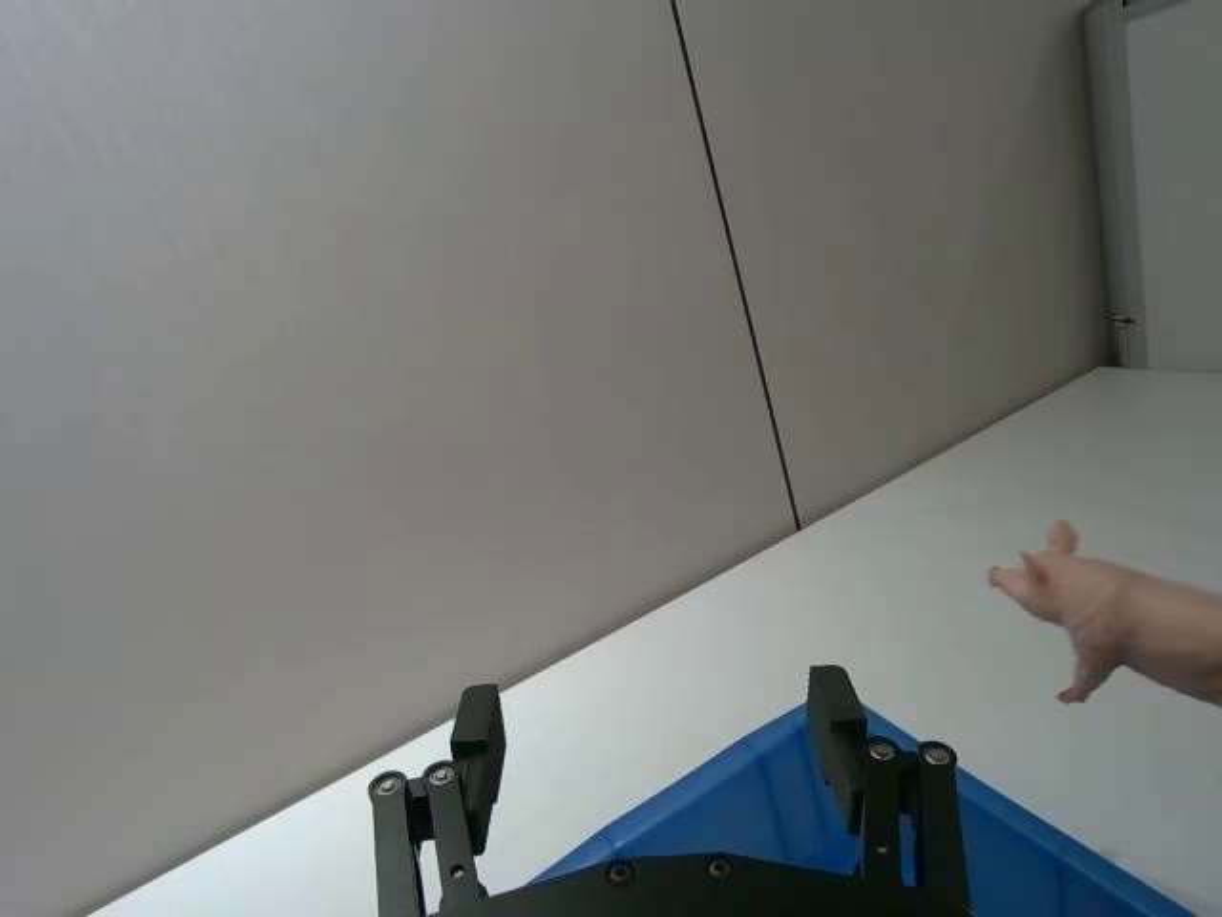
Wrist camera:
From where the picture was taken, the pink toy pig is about 22.4cm away.
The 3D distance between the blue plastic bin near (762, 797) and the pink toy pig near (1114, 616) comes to 16.3cm.
